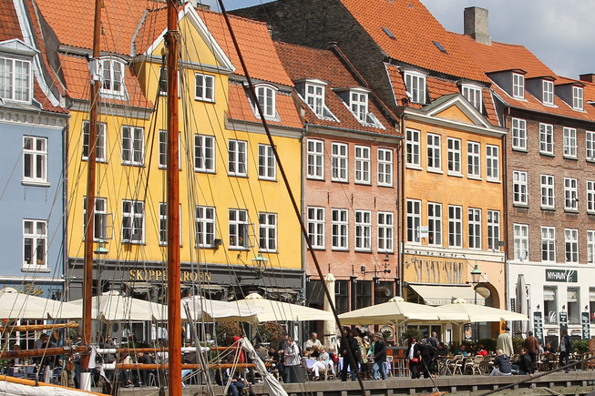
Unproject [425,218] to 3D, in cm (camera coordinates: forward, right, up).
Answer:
(4736, 484, -79)

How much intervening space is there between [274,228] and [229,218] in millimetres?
1902

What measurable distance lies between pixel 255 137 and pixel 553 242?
17.0 metres

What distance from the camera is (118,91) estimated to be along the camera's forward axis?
127ft

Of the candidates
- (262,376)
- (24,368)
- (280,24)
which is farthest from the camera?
(280,24)

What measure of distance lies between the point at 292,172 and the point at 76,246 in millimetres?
9183

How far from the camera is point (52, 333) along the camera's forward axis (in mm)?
30860

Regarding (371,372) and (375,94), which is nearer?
(371,372)

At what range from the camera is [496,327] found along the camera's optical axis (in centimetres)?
4690

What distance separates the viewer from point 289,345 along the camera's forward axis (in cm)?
3248

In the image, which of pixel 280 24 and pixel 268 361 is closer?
pixel 268 361

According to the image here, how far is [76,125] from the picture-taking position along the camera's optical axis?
124 ft

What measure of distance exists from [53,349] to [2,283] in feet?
47.2

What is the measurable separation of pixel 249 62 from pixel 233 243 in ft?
22.1

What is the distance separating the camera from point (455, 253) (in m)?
48.2

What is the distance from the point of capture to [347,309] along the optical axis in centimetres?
4375

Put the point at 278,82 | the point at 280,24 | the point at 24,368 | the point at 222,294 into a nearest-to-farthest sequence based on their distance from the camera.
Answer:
the point at 24,368
the point at 222,294
the point at 278,82
the point at 280,24

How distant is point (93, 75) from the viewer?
2468 cm

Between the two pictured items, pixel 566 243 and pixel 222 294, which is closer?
pixel 222 294

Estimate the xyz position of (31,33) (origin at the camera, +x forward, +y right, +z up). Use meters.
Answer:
(39.12, -8.01, 4.94)

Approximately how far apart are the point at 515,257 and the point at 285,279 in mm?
13382

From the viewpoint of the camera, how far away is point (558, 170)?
177ft

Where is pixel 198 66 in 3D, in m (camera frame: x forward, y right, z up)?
(40.53, -3.12, 4.13)
